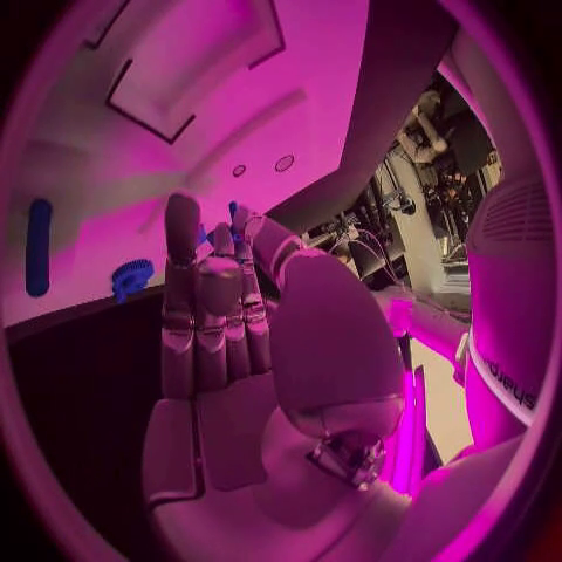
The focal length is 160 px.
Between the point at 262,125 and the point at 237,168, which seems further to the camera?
the point at 237,168

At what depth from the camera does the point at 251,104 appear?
7.5 centimetres

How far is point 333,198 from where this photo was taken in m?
0.383

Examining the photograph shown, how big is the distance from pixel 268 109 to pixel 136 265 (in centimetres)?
20.5

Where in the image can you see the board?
(139,153)

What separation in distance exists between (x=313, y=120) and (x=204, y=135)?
93 millimetres

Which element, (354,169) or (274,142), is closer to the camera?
(274,142)

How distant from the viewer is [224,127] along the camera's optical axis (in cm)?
8.2

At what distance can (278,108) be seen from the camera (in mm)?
86

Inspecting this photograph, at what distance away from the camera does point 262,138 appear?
0.348 ft

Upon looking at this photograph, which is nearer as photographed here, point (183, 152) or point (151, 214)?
point (183, 152)

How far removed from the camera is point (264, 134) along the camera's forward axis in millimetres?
102

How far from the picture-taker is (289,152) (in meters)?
0.140

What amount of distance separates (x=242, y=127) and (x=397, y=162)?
123.35 inches

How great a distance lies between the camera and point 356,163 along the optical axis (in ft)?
0.770

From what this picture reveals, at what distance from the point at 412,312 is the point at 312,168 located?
1.414ft

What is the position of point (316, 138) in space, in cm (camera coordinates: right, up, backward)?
(4.1, 11.9, -13.7)

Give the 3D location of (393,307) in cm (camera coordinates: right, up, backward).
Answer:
(34.4, -6.2, -38.9)
